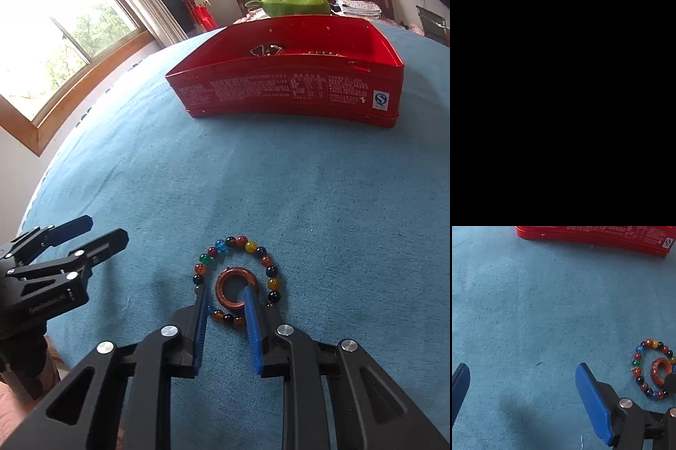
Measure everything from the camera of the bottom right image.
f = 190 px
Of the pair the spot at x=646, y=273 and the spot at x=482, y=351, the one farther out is the spot at x=646, y=273.
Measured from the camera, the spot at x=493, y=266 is 179 mm away.
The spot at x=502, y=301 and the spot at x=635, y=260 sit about 190 mm from each other.
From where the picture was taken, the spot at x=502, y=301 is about 165 mm away.
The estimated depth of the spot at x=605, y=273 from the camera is 209 mm.
